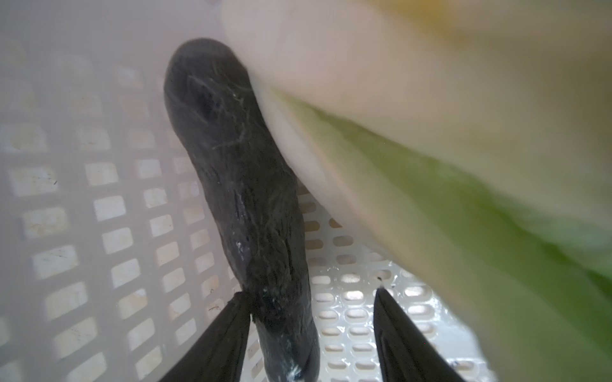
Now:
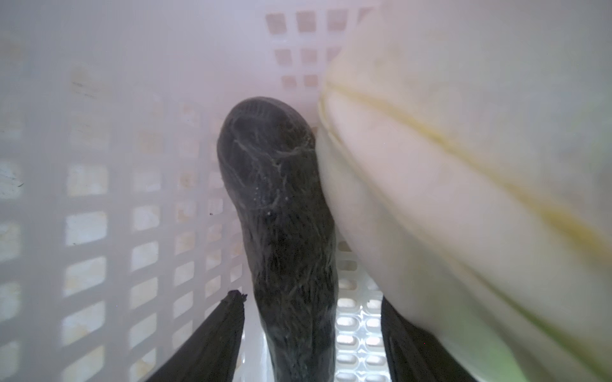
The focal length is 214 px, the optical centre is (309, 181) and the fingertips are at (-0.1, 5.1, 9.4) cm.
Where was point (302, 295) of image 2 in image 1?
[276, 228]
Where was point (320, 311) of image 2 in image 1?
[293, 241]
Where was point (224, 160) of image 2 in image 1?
[179, 101]
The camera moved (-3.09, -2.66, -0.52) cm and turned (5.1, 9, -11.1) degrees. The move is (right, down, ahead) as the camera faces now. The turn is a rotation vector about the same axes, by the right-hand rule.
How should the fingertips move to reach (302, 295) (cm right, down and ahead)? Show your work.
Same point in image 1: (276, 228)
Lens distortion: small
Corrected for the turn = (276, 228) rotated by (-5.1, -9, 11.1) degrees = (228, 240)
Disparity in x = 228 − 302 = -74 px
Pixels from centre = 228 − 309 = -81 px
Depth = (focal length × move right − pixels from centre × move ahead) / disparity = (214 × (-3.09) − (-81) × (-0.52)) / (-74) = (-661.26 − 42.12) / (-74) = -703.38 / (-74) = 9.5 cm
Right of the camera ≈ -0.3 cm
Down from the camera ≈ 4.8 cm
Offset = (right, down, depth) − fingertips = (-0.3, 4.8, 9.5) − (-0.1, 5.1, 9.4) = (-0.2, -0.3, 0.1) cm
Is that point where the fingertips would close? yes
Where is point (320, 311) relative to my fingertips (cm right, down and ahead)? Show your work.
Same point in image 1: (293, 241)
Lens distortion: small
Corrected for the turn = (293, 241) rotated by (-5.1, -9, 11.1) degrees = (244, 256)
Disparity in x = 244 − 320 = -76 px
Pixels from centre = 244 − 309 = -65 px
Depth = (focal length × move right − pixels from centre × move ahead) / disparity = (214 × (-3.09) − (-65) × (-0.52)) / (-76) = (-661.26 − 33.8) / (-76) = -695.06 / (-76) = 9.1 cm
Right of the camera ≈ 0.5 cm
Down from the camera ≈ 5.2 cm
Offset = (right, down, depth) − fingertips = (0.5, 5.2, 9.1) − (-0.1, 5.1, 9.4) = (0.6, 0.1, -0.3) cm
Is that point where the fingertips would close? yes
